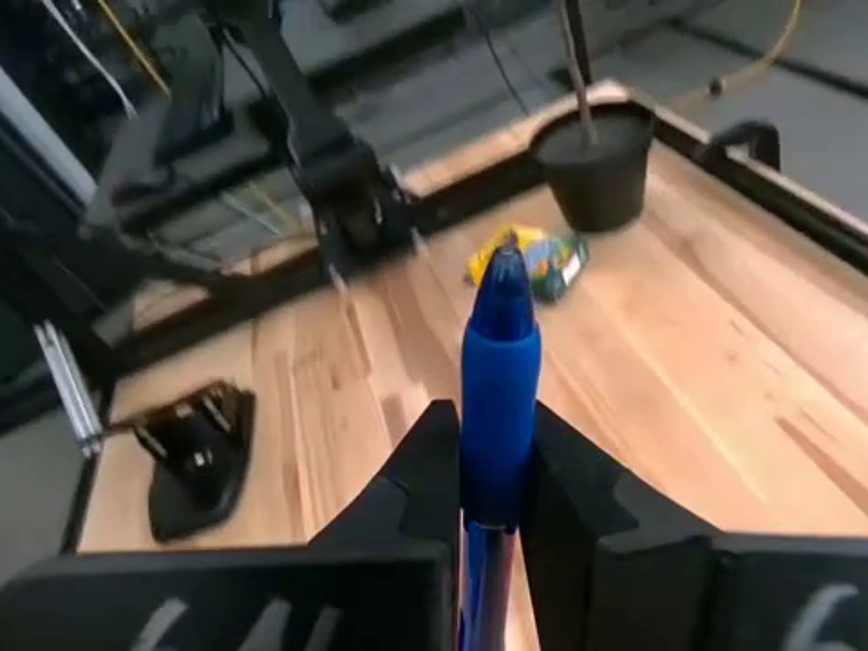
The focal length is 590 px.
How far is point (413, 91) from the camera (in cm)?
339.8
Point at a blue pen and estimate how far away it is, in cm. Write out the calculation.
Position in the image: (501, 337)
Edge pixels: (460, 446), (530, 448)
Apparent size = sqrt((530 - 460)^2 + (448 - 446)^2) = 70 px
Physical size ≈ 1.0 cm
Depth = focal length * physical size / apparent size = 590 * 1.0 / 70 = 8.4 cm
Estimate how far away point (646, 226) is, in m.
0.584
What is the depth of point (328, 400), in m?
0.562
